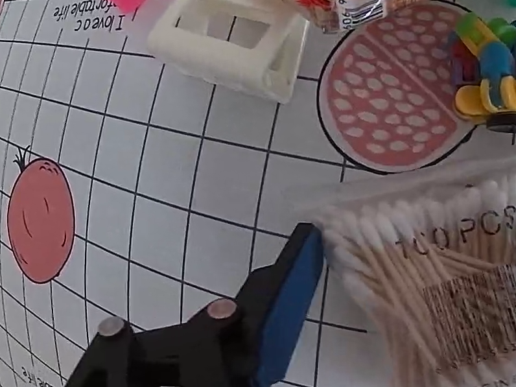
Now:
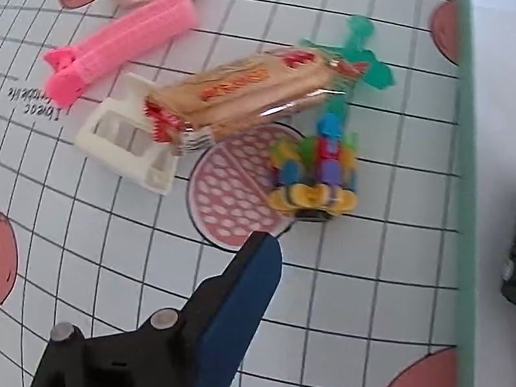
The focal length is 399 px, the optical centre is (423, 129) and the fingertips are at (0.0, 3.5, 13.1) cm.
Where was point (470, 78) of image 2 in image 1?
out of view
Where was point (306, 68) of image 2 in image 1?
out of view
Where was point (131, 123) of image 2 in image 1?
[231, 11]
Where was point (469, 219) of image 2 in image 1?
out of view
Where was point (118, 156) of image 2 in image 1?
[220, 52]
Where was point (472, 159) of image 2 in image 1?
out of view
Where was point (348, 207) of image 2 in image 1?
out of view
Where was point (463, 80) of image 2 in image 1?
out of view
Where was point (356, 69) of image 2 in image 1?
out of view
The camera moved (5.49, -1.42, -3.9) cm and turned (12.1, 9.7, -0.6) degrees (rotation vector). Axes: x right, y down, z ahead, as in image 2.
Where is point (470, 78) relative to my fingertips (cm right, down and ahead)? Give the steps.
Same point in image 1: out of view, so can't triangulate
Depth by eye: about 19.4 cm
Right of the camera = (x - centre x) * depth / focal length = (470 - 423) * 19.4 / 399 = 2.3 cm
Down from the camera = (y - centre y) * depth / focal length = (78 - 129) * 19.4 / 399 = -2.5 cm
Offset = (right, down, depth) - fingertips = (2.3, -2.5, 19.4) - (0.0, 3.5, 13.1) = (2.3, -6.0, 6.3) cm
Between the fingers? no
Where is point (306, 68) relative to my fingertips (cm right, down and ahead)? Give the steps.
Same point in image 1: out of view, so can't triangulate
Depth by eye: about 16.0 cm
Right of the camera: about -4.9 cm
Down from the camera: about -2.5 cm
Offset = (right, down, depth) - fingertips = (-4.9, -2.5, 16.0) - (0.0, 3.5, 13.1) = (-4.9, -6.0, 2.9) cm
Between the fingers? no
